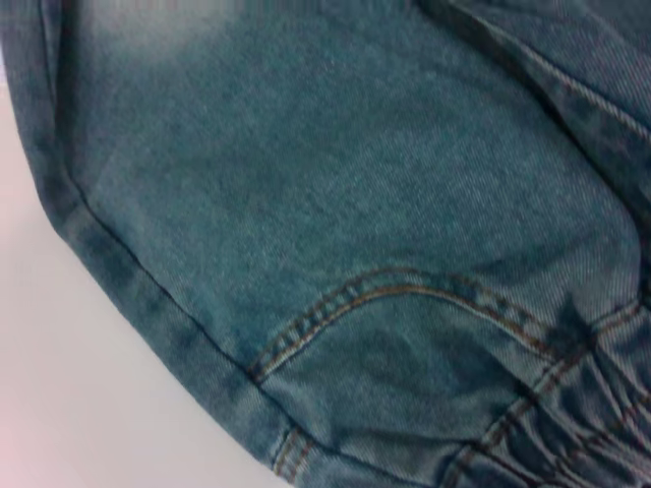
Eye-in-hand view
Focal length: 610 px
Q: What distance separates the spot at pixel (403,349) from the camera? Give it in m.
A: Approx. 0.23 meters.
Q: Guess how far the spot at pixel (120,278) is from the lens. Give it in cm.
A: Approx. 27 centimeters.
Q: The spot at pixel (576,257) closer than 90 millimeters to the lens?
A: No.
